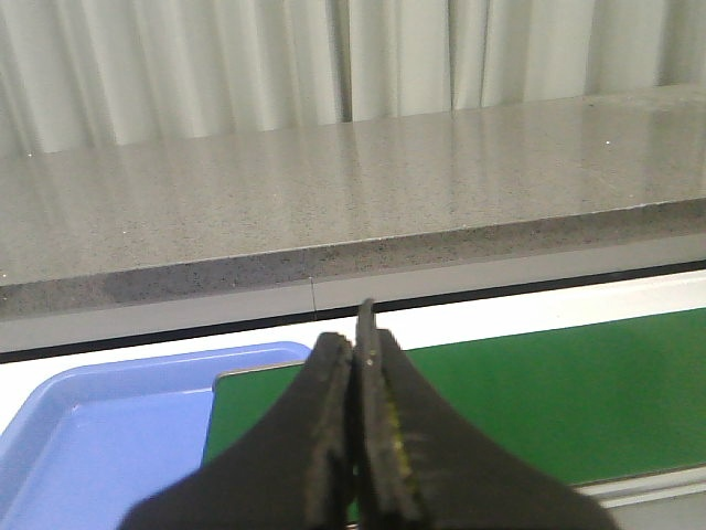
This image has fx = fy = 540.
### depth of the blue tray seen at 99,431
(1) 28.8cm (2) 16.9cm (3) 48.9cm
3

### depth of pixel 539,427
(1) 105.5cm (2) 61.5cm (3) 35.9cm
3

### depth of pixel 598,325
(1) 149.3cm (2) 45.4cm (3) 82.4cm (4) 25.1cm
2

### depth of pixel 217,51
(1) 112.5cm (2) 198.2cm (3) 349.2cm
1

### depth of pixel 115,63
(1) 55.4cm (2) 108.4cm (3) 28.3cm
2

